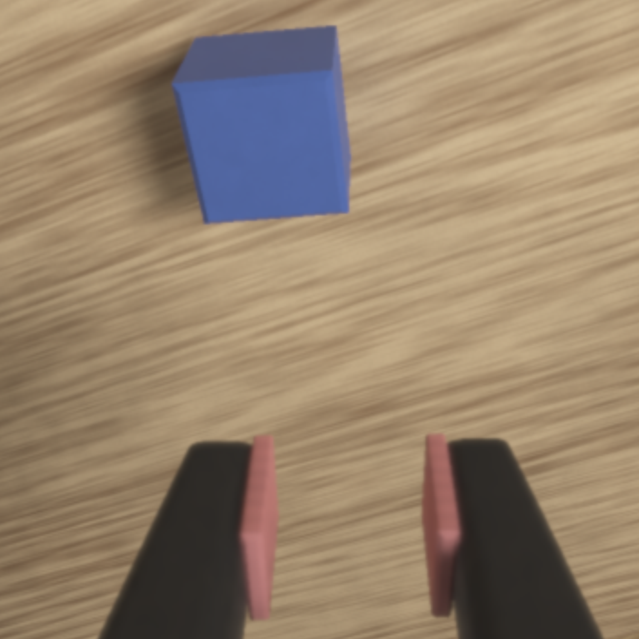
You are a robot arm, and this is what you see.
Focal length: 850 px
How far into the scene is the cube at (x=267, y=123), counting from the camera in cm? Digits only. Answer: 15.2
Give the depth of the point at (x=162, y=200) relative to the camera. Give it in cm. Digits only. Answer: 19.5
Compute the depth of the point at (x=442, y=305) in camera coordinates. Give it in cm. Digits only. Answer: 20.8
